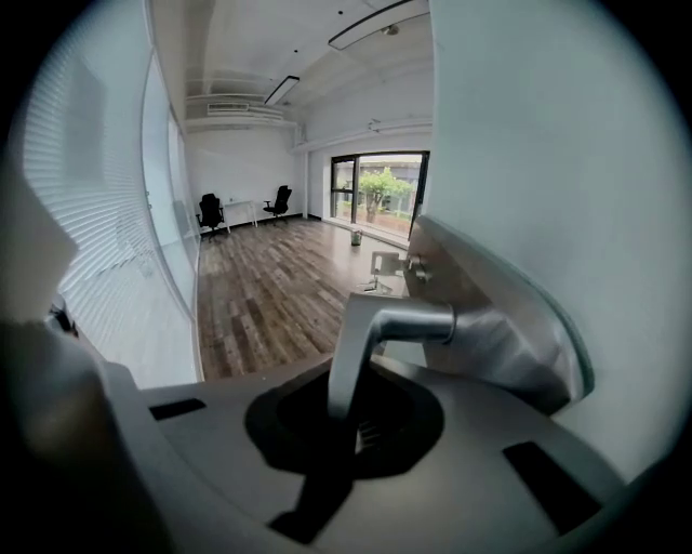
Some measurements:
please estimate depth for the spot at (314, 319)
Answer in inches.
about 56.8 in

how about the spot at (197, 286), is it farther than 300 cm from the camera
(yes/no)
no

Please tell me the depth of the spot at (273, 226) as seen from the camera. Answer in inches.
about 165.5 in

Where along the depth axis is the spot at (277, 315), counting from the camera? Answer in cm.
about 145.4 cm

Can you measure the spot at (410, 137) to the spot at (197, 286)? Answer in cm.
about 416.5 cm

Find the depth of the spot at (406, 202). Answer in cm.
about 308.9 cm

